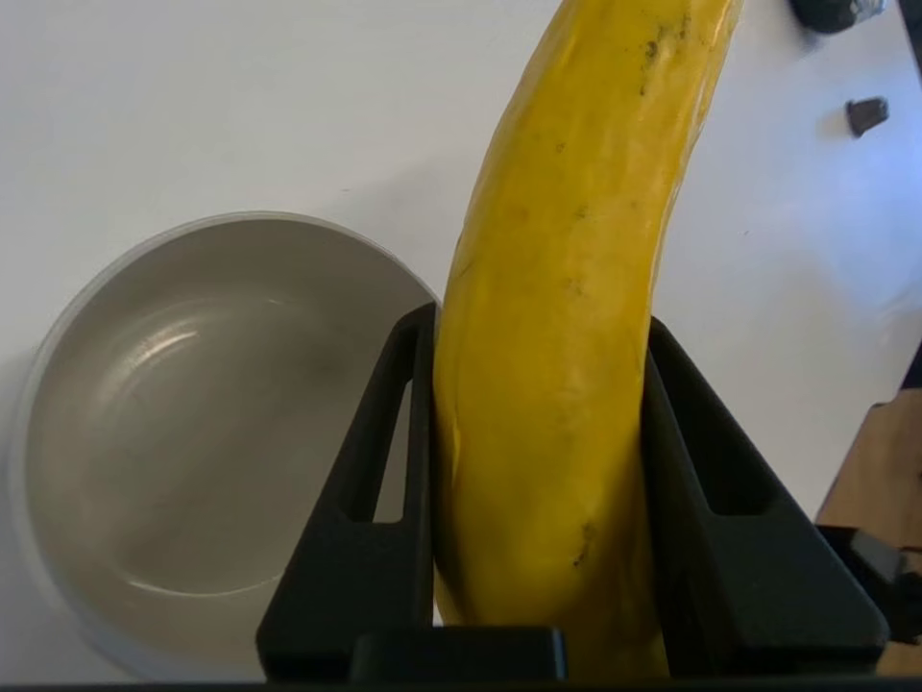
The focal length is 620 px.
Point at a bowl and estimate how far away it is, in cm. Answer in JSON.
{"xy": [69, 316], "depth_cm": 12.9}
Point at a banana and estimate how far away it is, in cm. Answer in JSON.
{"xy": [568, 316], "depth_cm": 8.1}
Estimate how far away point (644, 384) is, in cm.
9.3
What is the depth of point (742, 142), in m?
0.42
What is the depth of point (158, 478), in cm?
18.2
